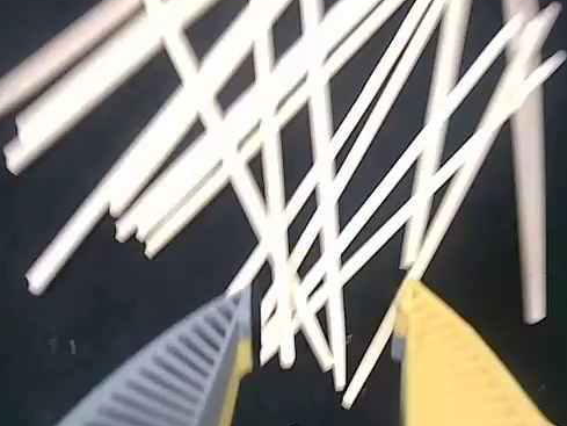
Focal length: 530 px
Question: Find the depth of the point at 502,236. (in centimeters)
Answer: 23.8

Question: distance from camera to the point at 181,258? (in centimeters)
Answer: 21.6

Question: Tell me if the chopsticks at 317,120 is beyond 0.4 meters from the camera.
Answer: No

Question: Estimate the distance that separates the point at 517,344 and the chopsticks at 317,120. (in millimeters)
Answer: 135

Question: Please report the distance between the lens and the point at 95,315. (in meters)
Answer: 0.211

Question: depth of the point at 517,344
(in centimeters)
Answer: 23.8

